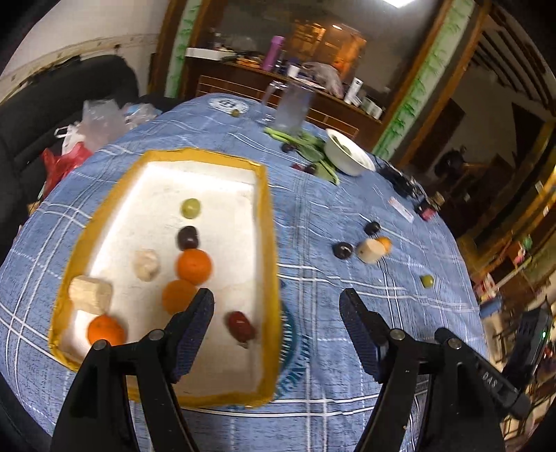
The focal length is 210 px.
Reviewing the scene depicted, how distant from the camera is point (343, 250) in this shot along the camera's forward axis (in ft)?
0.950

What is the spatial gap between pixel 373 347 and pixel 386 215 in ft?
1.402

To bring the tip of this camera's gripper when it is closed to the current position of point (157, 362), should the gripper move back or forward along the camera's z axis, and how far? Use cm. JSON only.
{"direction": "back", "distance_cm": 7.6}

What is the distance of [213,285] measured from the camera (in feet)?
0.680

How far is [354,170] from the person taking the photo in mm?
460

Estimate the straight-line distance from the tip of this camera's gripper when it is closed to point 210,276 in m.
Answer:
0.095

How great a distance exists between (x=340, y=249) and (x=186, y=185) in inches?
9.36

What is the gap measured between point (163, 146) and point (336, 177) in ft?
1.154

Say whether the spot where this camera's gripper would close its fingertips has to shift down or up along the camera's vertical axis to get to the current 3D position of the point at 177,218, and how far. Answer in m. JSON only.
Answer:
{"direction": "up", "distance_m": 0.054}

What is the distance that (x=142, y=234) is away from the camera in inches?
8.31

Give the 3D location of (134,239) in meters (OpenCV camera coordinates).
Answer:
(-0.162, 0.006, 0.204)

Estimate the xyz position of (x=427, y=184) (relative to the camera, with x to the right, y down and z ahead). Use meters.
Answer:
(2.878, -0.938, 3.264)

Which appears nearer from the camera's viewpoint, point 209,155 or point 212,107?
point 209,155

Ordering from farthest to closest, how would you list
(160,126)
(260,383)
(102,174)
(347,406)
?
1. (160,126)
2. (102,174)
3. (347,406)
4. (260,383)

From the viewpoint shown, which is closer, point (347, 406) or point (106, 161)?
point (347, 406)

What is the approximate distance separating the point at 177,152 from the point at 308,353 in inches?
12.16

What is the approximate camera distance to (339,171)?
0.486 m

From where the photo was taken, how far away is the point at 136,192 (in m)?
0.243

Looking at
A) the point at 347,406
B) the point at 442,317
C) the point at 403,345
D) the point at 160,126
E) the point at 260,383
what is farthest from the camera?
the point at 160,126

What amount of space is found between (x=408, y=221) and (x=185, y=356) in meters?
0.553

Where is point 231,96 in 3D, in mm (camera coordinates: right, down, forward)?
(-154, -460, 599)

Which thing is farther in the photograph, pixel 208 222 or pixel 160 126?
pixel 160 126

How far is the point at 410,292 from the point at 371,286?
9.4 centimetres

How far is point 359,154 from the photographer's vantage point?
0.517m

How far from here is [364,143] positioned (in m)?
1.121

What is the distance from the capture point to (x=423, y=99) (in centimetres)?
92.2

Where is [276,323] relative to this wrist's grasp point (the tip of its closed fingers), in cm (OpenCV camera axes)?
(-0.1, 3.4, 2.5)
